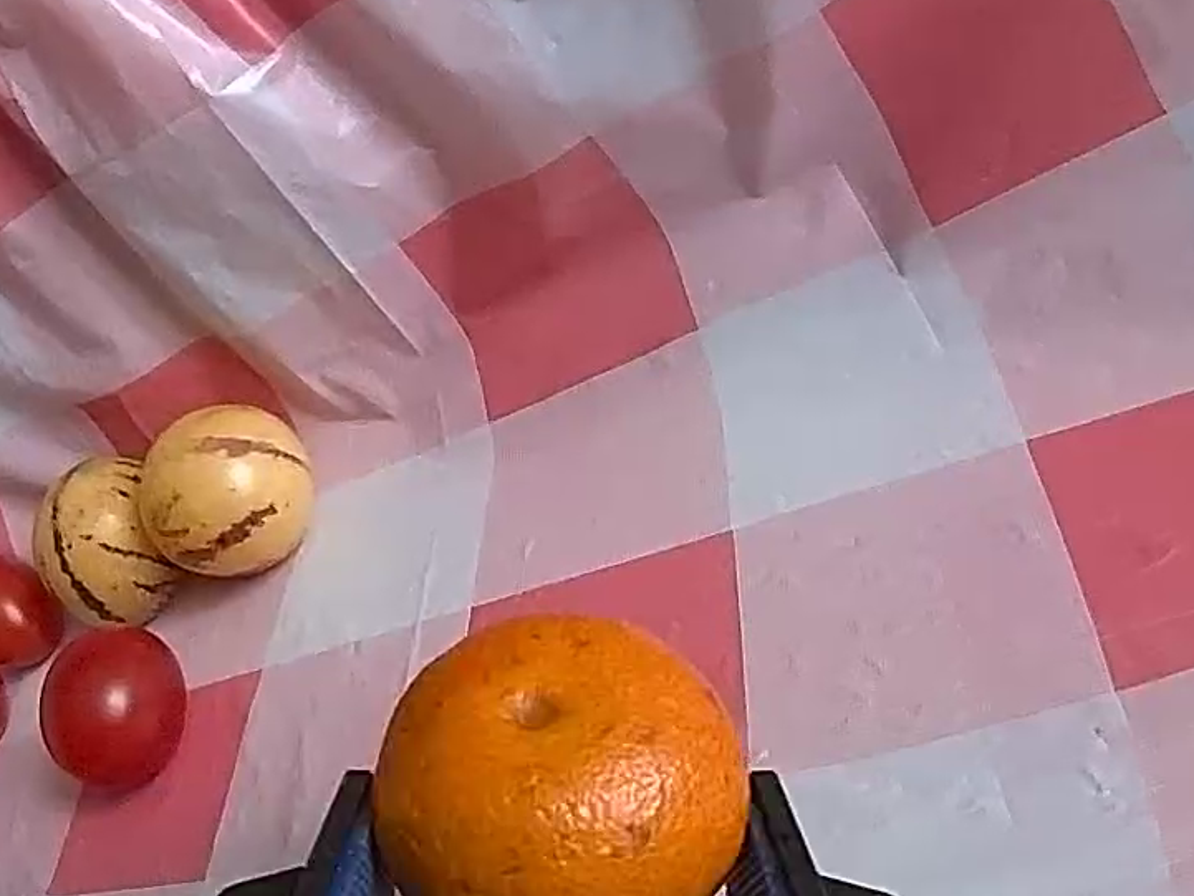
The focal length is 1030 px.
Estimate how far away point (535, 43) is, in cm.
18.8
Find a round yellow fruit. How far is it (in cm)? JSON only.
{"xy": [226, 479], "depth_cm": 22.9}
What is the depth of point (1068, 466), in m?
0.156
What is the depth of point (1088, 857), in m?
0.114
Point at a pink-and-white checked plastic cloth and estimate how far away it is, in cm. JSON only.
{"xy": [1072, 113], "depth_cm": 16.9}
